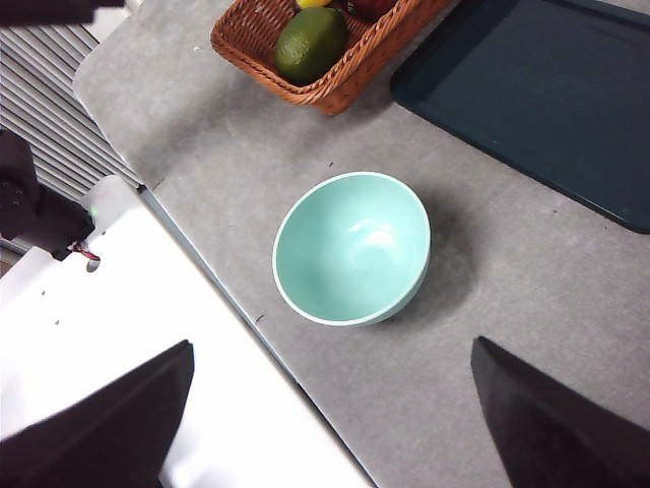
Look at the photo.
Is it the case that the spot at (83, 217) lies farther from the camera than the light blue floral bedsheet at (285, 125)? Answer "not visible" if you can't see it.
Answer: not visible
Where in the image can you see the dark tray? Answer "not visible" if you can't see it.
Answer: (548, 97)
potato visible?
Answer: nope
